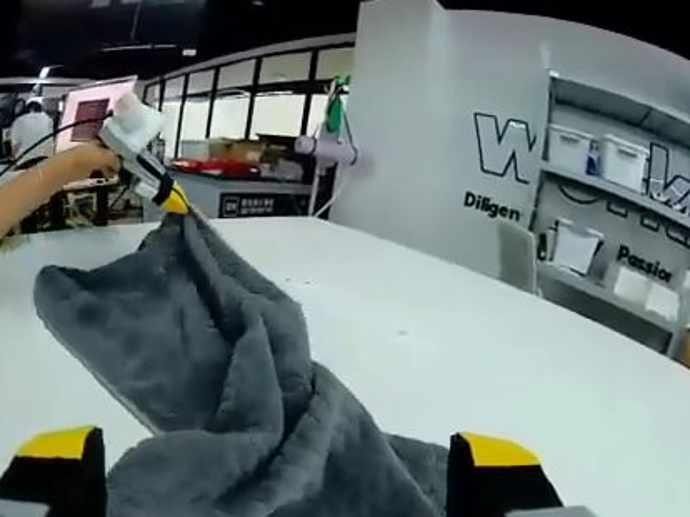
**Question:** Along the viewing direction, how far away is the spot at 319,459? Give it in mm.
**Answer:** 213 mm

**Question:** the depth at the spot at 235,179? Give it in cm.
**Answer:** 232.6 cm

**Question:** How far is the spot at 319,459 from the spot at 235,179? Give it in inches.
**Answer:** 92.3 in

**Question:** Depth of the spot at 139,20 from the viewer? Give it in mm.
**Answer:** 553 mm

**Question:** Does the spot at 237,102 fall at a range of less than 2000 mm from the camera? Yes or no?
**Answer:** no

